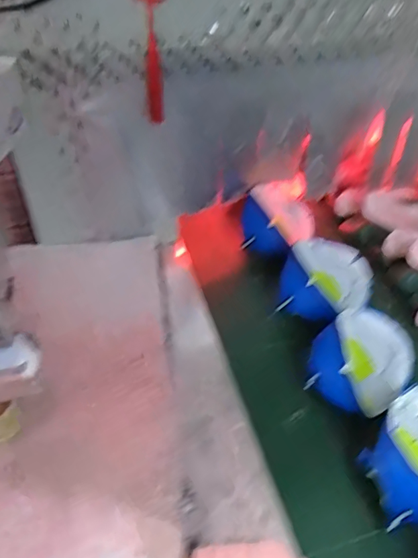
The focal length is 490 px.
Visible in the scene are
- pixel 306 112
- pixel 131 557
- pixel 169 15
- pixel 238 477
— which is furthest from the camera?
pixel 306 112

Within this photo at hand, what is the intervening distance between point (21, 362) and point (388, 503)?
45.4 cm

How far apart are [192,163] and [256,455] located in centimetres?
48.8

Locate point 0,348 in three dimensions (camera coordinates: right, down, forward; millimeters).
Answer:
(-219, 75, 530)

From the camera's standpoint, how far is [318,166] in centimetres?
92.4

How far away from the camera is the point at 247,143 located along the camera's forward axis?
33.42 inches

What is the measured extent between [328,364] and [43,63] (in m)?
0.54

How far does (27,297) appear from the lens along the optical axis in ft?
2.47

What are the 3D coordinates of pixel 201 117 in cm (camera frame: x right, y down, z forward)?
(-1.0, -25.4, 79.3)

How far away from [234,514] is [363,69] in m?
0.70

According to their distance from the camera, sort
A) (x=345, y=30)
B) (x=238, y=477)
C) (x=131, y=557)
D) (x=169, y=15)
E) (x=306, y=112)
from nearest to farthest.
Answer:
(x=131, y=557) < (x=238, y=477) < (x=169, y=15) < (x=345, y=30) < (x=306, y=112)

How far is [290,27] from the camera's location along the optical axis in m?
0.73

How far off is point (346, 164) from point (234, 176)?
0.742 feet

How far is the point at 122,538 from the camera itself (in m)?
0.52

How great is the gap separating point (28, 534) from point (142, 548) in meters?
0.12

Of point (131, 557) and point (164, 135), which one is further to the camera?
point (164, 135)

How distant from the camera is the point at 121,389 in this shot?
0.66m

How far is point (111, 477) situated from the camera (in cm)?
58.1

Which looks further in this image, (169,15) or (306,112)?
(306,112)

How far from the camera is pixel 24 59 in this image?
0.64 m

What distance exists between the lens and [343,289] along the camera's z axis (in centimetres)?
86.0

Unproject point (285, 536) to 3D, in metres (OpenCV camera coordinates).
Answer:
(0.087, 0.294, 0.539)

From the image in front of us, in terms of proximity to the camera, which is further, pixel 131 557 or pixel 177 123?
pixel 177 123
